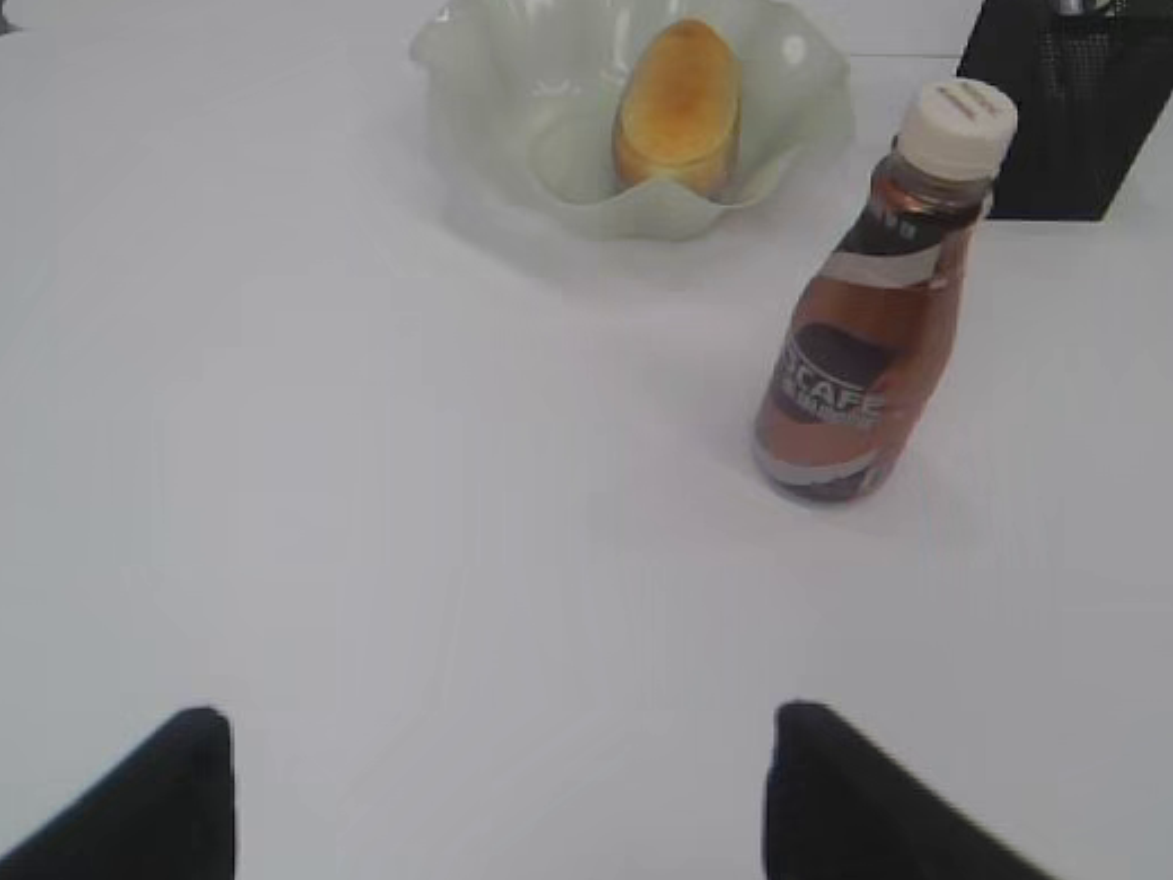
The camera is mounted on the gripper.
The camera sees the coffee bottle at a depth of 14.4 inches.
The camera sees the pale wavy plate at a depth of 21.8 inches.
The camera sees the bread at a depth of 19.6 inches.
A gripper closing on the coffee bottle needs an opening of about 1.9 inches.
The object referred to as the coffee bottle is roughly 6.3 inches long.
